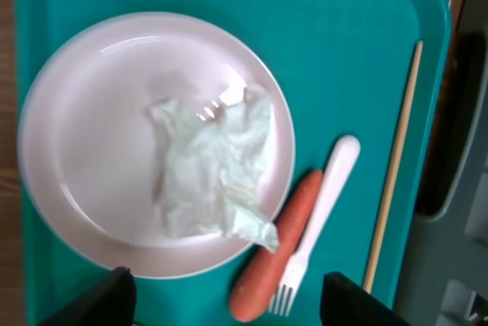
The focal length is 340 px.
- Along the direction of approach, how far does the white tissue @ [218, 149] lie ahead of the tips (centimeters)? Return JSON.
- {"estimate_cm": 15}
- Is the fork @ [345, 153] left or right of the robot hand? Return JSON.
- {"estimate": "right"}
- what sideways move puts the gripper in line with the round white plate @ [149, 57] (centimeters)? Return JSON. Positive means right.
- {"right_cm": -5}
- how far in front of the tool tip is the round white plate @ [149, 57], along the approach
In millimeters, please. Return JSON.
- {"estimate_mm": 166}
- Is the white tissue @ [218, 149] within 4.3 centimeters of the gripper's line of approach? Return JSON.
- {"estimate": true}
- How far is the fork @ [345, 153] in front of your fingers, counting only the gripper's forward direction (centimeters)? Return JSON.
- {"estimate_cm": 17}
